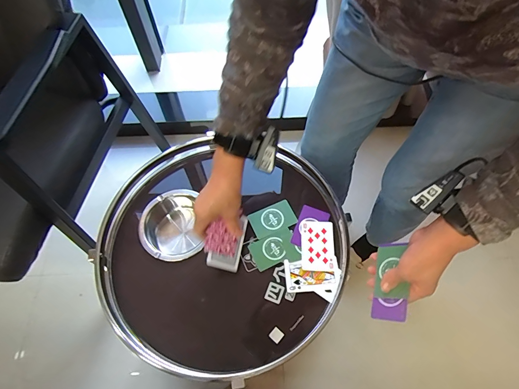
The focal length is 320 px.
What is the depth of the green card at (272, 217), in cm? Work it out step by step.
Opposite edges: (252, 228), (293, 211)
True size ≈ 8.8 cm
Size in the image = sqrt((293 - 252)^2 + (228 - 211)^2) = 44 px
Distance from the camera = focal length * true size / size in the image = 320 * 8.8 / 44 = 64.0 cm
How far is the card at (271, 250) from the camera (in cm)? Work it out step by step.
Opposite edges: (255, 265), (298, 248)
True size ≈ 8.7 cm
Size in the image = sqrt((298 - 255)^2 + (265 - 248)^2) = 46 px
Distance from the camera = focal length * true size / size in the image = 320 * 8.7 / 46 = 60.5 cm
